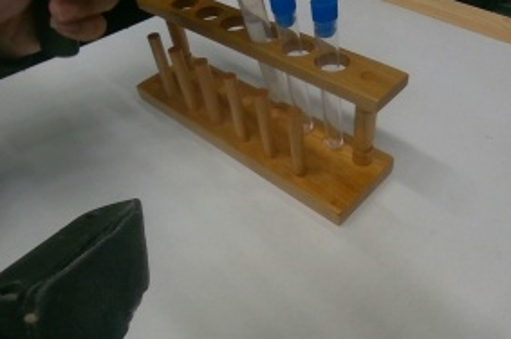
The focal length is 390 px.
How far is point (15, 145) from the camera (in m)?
0.344
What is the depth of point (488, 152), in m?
0.309
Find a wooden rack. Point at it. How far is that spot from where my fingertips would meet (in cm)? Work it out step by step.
Where the fingertips would meet: at (328, 215), depth: about 11.2 cm
Wooden rack: at (320, 168), depth: about 28.6 cm
Forward = object depth - fingertip depth = 28.6 - 11.2 = 17.4 cm
Right of the fingertips: about 0.8 cm
Down from the fingertips: about -2.4 cm
Straight-line distance = sqrt(forward^2 + right^2 + down^2) = sqrt(17.4^2 + 0.8^2 + (-2.4)^2) = 17.6 cm
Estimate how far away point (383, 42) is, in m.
0.423
